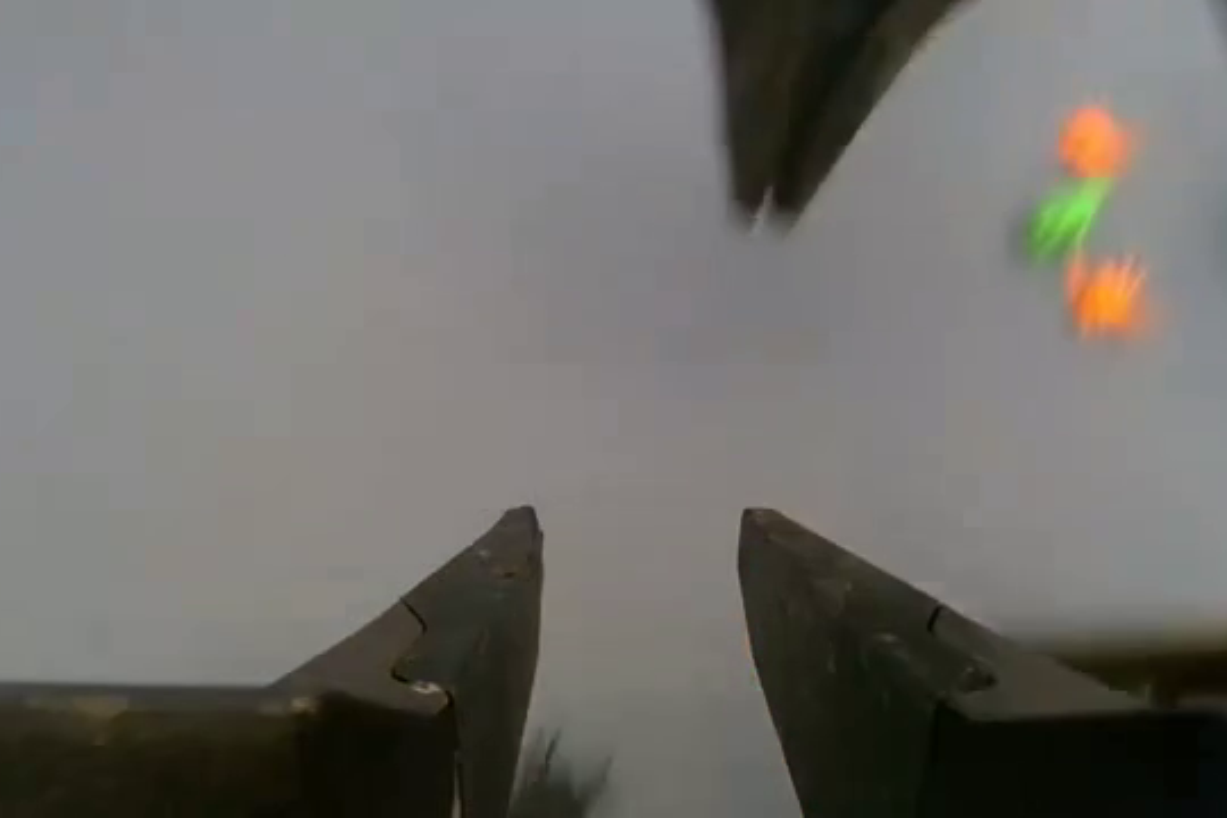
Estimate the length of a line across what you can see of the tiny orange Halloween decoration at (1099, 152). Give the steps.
Physical span ≈ 2.9 cm
Edge pixels: (1067, 120), (1119, 171)
Span in the image = √((1119 - 1067)² + (171 - 120)²) = 73 px
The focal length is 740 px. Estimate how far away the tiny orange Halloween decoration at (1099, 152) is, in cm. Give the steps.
Depth = focal length × physical span / span in the image = 740 × 2.9 / 73 = 29.4 cm
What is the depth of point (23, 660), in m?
0.191
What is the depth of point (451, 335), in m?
0.238
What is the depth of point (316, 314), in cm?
23.8
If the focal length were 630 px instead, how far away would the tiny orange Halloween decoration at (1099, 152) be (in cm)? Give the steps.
Depth = focal length × physical span / span in the image = 630 × 2.9 / 73 = 25.0 cm
